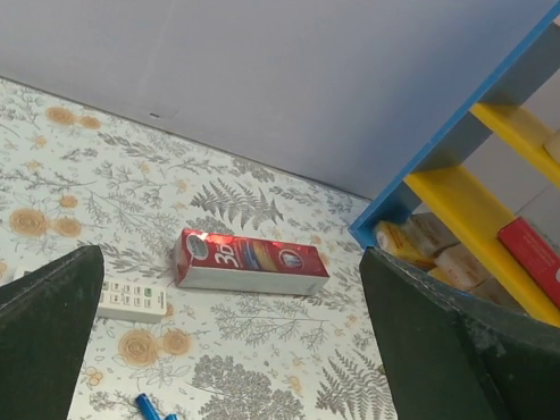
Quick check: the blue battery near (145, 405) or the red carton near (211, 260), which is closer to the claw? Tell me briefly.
My pick is the blue battery.
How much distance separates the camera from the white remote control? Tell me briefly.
The white remote control sits about 17.5 in away.
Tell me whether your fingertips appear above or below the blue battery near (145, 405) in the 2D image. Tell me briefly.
The fingertips appear above the blue battery near (145, 405) in the 2D image.
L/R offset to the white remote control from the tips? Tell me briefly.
Looks like 4.3 in left.
